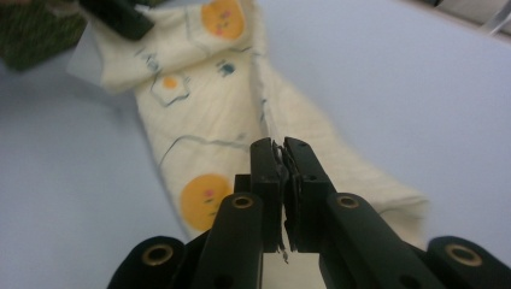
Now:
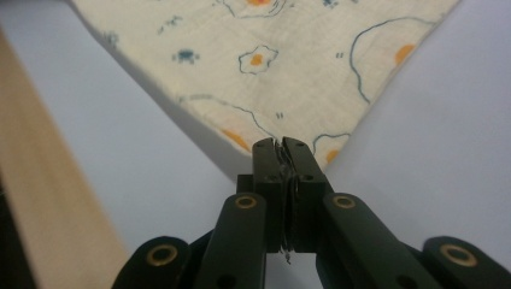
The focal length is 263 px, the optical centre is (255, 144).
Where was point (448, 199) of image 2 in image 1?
out of view
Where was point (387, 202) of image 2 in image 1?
out of view
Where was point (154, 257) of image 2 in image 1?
on the gripper
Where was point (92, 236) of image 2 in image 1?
out of view
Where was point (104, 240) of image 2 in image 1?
out of view
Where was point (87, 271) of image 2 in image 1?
out of view
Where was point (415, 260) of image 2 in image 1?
on the gripper
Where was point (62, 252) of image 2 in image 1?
out of view
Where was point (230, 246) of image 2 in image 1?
on the gripper
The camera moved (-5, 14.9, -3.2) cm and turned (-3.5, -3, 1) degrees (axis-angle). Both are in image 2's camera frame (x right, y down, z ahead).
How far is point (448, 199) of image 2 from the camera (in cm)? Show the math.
In image 1: out of view, so can't triangulate
Depth by eye ~ 14.0 cm
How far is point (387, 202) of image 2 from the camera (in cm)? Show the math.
In image 1: out of view, so can't triangulate
Depth by eye ~ 14.3 cm
